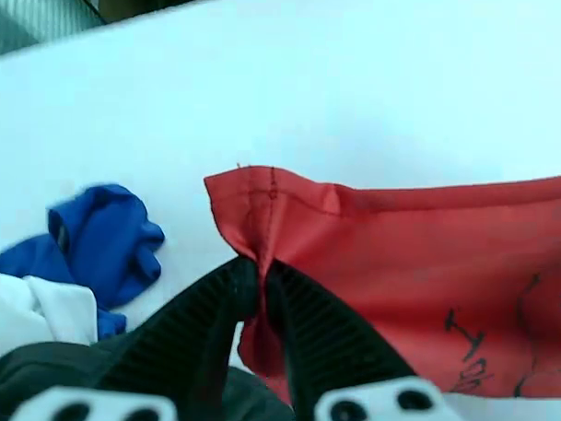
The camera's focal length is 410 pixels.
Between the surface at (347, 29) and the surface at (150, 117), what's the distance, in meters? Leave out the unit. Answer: 0.203
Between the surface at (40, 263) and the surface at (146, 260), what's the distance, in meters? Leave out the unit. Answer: 0.096
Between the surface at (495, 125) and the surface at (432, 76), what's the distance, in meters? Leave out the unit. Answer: 0.067
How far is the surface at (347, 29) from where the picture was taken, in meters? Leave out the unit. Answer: 0.389
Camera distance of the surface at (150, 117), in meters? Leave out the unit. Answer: 0.395
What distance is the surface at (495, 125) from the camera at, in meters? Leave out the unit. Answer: 0.339
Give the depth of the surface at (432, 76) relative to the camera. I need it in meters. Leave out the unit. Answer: 0.361
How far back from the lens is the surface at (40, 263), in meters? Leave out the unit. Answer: 0.346
